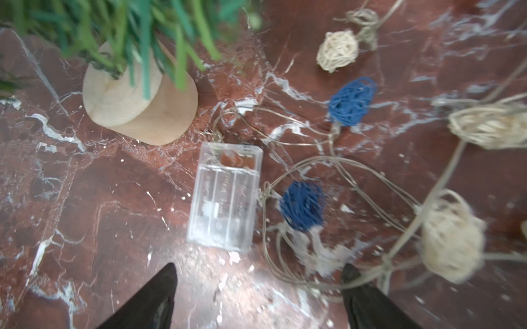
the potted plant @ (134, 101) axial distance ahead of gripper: 0.082 meters
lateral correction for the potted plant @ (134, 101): left
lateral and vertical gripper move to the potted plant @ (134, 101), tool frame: 0.094 meters left / 0.066 meters up
